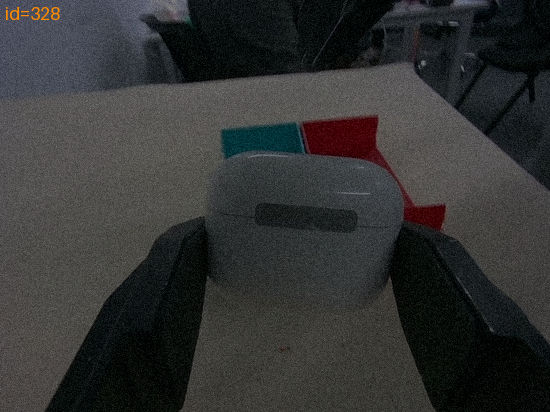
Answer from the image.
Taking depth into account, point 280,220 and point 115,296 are 4.1 cm apart.
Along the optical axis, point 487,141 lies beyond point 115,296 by 28.5 cm.
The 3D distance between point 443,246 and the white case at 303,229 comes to 3.3 cm.
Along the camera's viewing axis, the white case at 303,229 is 8.5 cm out.
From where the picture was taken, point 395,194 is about 8.4 cm away.
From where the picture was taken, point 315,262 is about 8.6 cm away.
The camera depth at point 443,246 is 7.6 cm.
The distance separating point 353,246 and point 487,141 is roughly 34.8 cm.
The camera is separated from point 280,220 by 8.5 cm.
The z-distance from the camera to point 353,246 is 8.5 cm.
